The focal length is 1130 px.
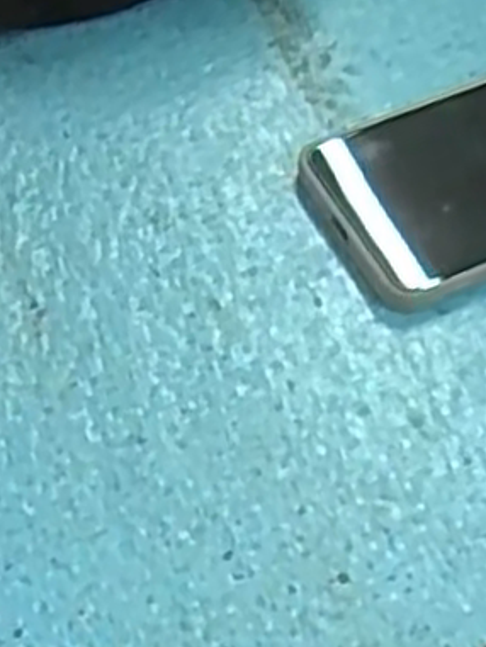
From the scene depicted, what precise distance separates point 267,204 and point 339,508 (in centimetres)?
12.0

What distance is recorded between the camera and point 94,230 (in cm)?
40.8

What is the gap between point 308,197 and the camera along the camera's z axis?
1.360ft

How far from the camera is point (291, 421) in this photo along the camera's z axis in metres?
0.37

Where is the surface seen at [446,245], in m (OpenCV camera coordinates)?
(0.070, -0.027, 0.394)

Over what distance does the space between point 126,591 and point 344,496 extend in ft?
0.24

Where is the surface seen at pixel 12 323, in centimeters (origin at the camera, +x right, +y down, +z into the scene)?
(-7.8, 0.0, 38.4)

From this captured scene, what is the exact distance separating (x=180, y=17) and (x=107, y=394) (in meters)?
0.18

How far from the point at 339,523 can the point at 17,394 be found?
110mm

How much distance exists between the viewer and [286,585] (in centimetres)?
34.0

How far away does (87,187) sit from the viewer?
1.377 ft

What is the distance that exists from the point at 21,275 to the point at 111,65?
0.357 ft

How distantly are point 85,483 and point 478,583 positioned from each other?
0.12m

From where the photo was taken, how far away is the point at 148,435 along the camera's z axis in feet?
1.20

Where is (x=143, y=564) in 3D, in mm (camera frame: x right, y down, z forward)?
(-30, 70, 341)

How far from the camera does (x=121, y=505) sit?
13.78 inches

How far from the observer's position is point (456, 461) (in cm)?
36.4

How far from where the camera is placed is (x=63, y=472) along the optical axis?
35.6 cm
